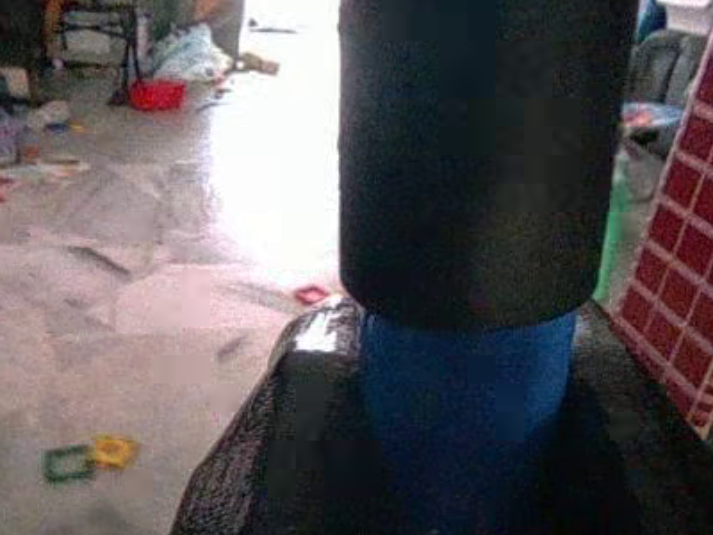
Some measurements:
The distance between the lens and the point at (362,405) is 3 inches.
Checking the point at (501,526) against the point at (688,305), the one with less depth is the point at (501,526).
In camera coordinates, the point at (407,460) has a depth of 3 inches.
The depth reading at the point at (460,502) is 3 inches.
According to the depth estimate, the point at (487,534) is 3 inches from the camera.
